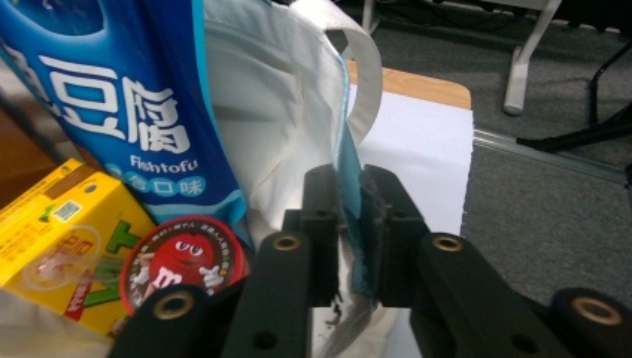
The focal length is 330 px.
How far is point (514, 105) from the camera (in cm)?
127.9
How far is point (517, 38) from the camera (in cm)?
164.6
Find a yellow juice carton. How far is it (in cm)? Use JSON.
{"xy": [75, 223], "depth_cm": 15.5}
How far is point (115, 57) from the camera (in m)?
0.137
